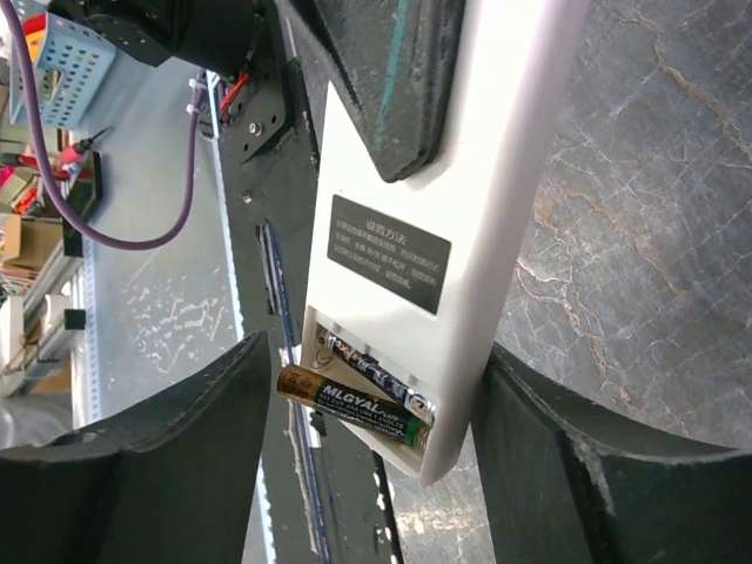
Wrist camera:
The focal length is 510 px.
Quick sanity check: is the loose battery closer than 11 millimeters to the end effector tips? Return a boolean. False
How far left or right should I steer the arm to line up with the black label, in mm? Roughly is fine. 5 millimeters to the right
